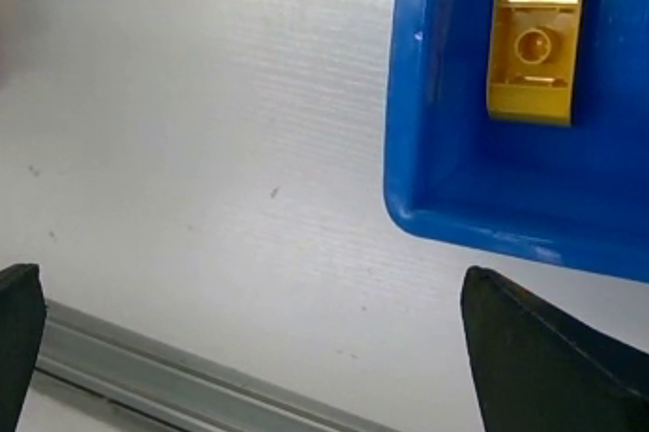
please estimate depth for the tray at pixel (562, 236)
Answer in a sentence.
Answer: The camera is separated from the tray at pixel (562, 236) by 23.1 cm.
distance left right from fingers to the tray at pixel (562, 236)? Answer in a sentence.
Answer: The side offset from the fingertips to the tray at pixel (562, 236) works out to 9.5 cm to the right.
